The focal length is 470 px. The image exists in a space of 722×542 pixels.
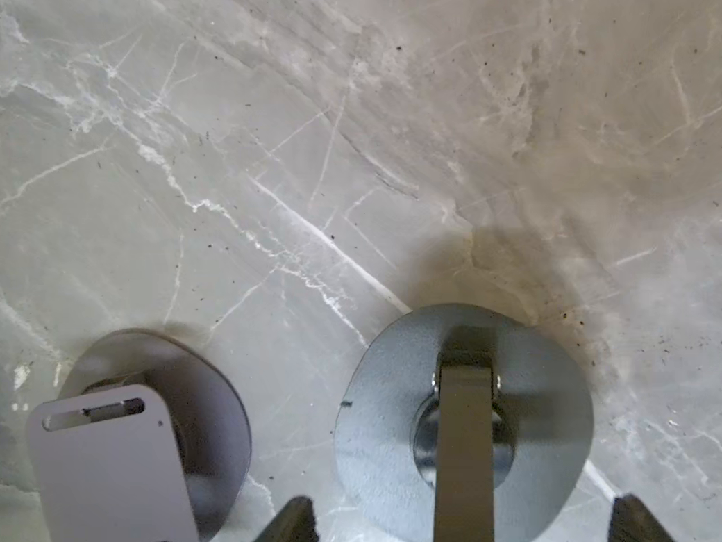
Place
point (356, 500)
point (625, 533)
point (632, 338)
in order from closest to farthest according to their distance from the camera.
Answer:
point (625, 533), point (632, 338), point (356, 500)

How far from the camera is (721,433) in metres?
0.148

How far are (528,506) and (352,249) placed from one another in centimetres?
10.9

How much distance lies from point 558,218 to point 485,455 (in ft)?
0.271

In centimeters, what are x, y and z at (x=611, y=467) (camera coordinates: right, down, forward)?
(9.2, 6.8, 16.0)

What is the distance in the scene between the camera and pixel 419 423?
0.555ft

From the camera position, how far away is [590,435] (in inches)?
6.17

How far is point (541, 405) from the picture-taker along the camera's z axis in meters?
0.160

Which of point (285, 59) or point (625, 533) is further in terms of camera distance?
point (285, 59)

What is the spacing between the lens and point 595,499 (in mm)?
162

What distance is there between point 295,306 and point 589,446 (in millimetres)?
119

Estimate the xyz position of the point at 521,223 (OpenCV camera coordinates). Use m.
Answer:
(0.059, -0.016, 0.163)

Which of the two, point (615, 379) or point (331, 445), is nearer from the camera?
point (615, 379)

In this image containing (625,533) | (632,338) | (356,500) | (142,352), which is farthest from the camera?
(142,352)

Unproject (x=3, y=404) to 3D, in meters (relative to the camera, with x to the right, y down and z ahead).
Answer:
(-0.144, 0.051, 0.230)

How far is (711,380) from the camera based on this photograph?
147 mm

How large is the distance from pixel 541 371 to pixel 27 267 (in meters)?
0.209

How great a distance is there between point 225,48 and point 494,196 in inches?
4.54

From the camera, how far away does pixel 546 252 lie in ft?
0.529

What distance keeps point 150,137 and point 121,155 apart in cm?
1.4

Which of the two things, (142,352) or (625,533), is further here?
(142,352)

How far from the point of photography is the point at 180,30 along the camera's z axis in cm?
19.5

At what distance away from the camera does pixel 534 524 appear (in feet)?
0.537
